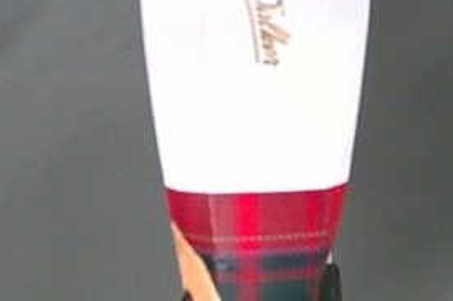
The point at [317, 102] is 11.7 inches above the table.
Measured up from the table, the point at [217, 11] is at 11.7 inches.
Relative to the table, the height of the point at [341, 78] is 11.6 inches.
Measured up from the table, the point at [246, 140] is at 11.7 inches.
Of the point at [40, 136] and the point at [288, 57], the point at [288, 57] is higher.
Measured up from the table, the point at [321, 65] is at 11.7 inches.
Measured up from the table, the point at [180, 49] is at 11.7 inches.
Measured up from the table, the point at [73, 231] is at 0.0 inches.
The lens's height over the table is 15.7 inches.
